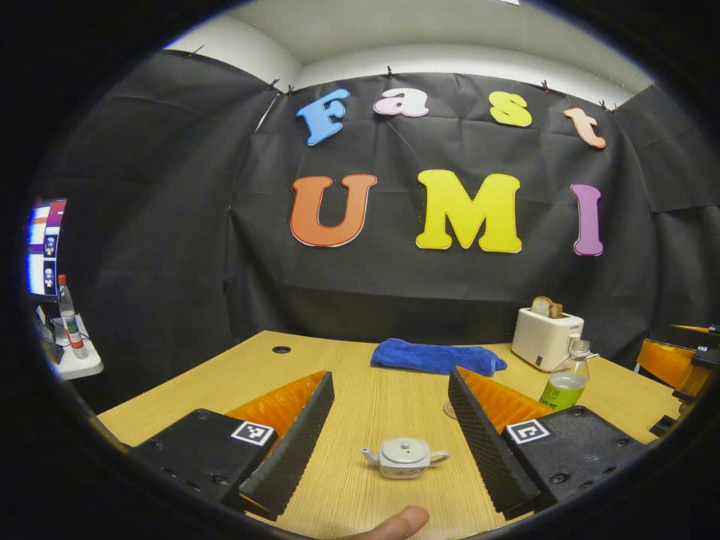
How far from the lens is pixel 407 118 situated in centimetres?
73.8

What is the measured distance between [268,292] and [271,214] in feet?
1.070

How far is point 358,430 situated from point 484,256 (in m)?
0.629

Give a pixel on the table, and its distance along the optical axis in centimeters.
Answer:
[360, 390], 44.9 centimeters

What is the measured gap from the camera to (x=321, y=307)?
2.545ft

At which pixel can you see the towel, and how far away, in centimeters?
[435, 356], 55.9 centimeters

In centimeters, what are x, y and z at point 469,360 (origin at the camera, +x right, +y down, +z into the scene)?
(26.9, 25.9, 51.5)

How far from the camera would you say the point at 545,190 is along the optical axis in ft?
1.957

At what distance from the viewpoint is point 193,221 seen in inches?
26.58

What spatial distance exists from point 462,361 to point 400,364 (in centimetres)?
15.7

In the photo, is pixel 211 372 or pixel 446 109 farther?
pixel 446 109

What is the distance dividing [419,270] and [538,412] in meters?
0.657

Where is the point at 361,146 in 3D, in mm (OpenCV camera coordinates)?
(-7, -521, 787)

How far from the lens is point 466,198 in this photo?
2.220ft

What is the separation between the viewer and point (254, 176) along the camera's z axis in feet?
2.763

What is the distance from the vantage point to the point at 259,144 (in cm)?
84.9

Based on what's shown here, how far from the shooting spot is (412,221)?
72.4cm

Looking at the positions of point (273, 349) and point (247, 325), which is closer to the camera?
point (273, 349)

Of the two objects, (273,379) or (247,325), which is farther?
(247,325)
